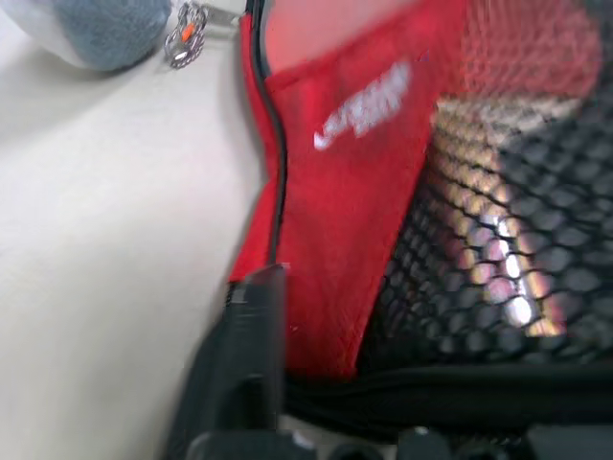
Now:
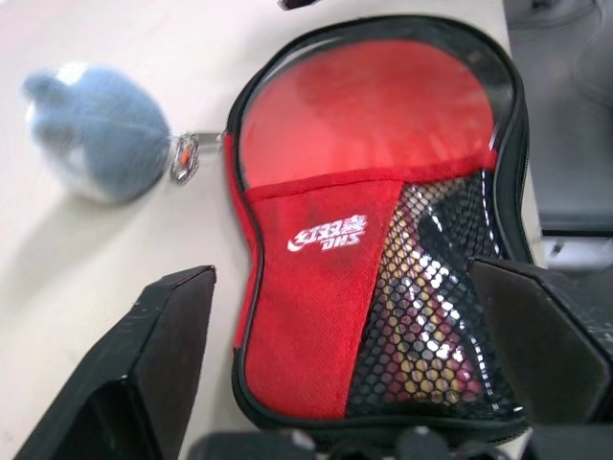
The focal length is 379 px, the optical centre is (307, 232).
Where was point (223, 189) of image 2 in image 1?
[233, 80]
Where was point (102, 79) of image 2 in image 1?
out of view
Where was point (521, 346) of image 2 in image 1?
on the gripper
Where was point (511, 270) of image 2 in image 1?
on the gripper
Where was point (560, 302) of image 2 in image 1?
on the gripper
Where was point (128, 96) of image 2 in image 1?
out of view
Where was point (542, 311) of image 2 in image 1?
on the gripper
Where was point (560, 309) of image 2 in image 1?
on the gripper
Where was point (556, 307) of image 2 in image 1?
on the gripper
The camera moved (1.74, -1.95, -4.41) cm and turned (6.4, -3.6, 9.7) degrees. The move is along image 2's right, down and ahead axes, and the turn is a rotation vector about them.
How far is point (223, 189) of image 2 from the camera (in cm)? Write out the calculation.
In image 1: (233, 80)
Lens distortion: small
With the camera's turn undone = (233, 80) rotated by (-6.4, 3.6, -9.7) degrees = (240, 140)
Disparity in y = 140 - 189 = -49 px
Pixels from centre = 140 - 232 = -92 px
Depth = (focal length * move down - pixels from centre * move ahead) / disparity = (379 * (-1.95) - (-92) * (-4.41)) / (-49) = (-739.05 - 405.72) / (-49) = -1144.77 / (-49) = 23.4 cm
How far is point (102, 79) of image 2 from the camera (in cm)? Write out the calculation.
In image 1: out of view, so can't triangulate
Depth ≈ 21.3 cm
